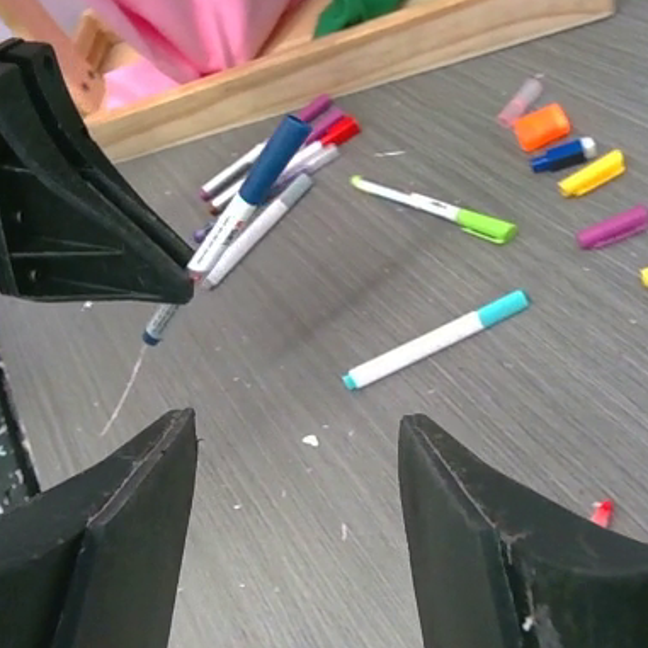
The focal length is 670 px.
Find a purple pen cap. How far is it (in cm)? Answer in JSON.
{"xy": [630, 223], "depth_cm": 39.5}
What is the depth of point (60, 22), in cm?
79.1
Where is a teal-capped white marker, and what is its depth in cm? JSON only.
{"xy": [487, 317], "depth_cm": 40.7}
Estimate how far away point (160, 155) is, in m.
0.664
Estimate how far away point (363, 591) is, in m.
0.365
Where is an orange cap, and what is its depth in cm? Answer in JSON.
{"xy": [543, 126], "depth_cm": 45.5}
